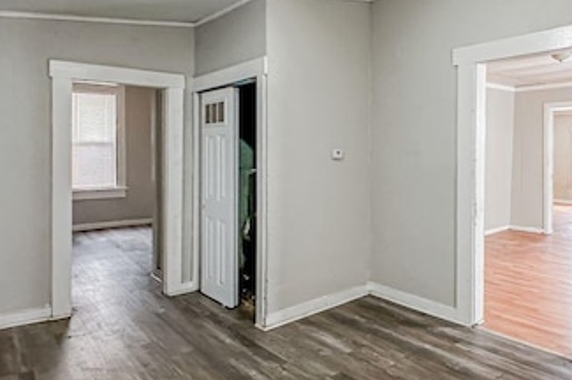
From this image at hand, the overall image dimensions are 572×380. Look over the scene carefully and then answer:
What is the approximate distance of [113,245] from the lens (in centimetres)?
772

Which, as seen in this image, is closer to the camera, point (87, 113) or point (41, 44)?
point (41, 44)

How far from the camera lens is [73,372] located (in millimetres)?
3409

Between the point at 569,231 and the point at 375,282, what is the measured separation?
5369mm

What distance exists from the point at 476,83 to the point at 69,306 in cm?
386

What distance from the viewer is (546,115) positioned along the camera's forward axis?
800cm

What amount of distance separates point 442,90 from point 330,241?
1.60 m

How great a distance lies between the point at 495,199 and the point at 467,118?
16.8ft

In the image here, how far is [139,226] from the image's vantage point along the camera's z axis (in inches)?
370

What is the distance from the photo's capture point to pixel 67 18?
14.6 ft

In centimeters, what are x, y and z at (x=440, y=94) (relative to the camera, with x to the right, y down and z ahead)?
(125, -77, 378)

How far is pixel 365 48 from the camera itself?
4.37m

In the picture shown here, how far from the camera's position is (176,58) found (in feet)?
16.2

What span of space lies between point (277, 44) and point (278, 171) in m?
1.01

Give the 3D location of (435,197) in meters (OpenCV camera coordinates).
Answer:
(1.24, 0.06, 3.90)

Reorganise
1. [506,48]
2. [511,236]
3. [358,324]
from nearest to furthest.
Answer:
[506,48], [358,324], [511,236]

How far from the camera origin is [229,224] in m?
4.54

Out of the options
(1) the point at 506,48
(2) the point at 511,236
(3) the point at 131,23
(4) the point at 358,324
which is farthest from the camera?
(2) the point at 511,236

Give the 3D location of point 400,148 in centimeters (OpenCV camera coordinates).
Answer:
(102, -36, 419)

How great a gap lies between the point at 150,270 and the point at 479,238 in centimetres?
394

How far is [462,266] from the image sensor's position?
12.2ft

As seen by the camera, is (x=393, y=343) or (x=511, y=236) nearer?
(x=393, y=343)

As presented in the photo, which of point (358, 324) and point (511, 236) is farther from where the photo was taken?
point (511, 236)
